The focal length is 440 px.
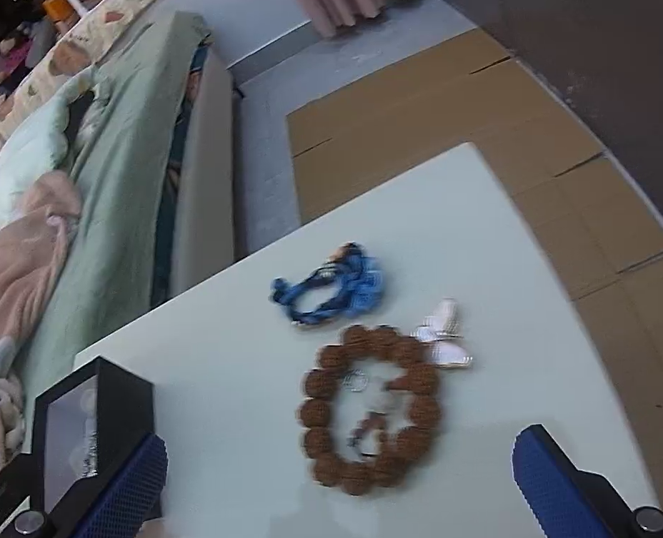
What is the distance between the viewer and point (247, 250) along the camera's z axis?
3.561 feet

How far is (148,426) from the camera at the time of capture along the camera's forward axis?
30.4cm

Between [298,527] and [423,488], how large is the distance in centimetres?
7.7

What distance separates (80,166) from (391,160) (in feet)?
2.272

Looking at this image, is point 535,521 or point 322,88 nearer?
point 535,521

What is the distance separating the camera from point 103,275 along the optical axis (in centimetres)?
53.4

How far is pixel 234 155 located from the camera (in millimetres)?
1381

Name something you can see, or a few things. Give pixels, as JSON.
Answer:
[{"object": "brown beaded bracelet", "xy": [375, 415]}]

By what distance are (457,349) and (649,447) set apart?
49.7 cm

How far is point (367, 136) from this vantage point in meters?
1.107

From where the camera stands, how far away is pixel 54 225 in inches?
23.73

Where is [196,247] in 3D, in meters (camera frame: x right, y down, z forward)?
(-0.250, -0.042, 0.785)

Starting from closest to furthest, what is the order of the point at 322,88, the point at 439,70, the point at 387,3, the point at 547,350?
the point at 547,350, the point at 439,70, the point at 322,88, the point at 387,3

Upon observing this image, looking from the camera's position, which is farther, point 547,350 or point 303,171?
point 303,171

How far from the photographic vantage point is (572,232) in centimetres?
70.0

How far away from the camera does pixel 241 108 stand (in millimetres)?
1561

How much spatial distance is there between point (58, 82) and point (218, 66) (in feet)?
2.401

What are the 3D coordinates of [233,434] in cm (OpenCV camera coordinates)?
(-6.6, 11.0, 27.4)
